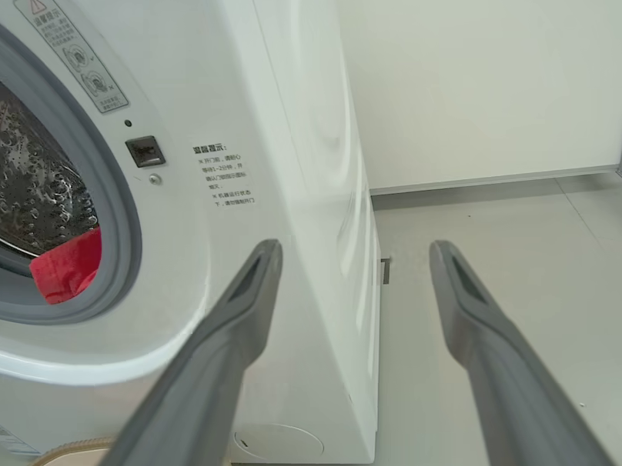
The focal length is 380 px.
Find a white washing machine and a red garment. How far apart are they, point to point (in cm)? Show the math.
White washing machine: pixel (98, 79), depth ≈ 23.3 cm
Red garment: pixel (65, 267), depth ≈ 34.5 cm
Gap across the image ≈ 16.1 cm
Depth gap = 34.5 - 23.3 = 11.2 cm
Total distance = √(gap across the image² + depth gap²) = √(16.1² + 11.2²) = 19.6 cm
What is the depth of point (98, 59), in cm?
22.7
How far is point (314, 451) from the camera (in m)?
0.459
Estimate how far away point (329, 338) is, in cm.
32.9
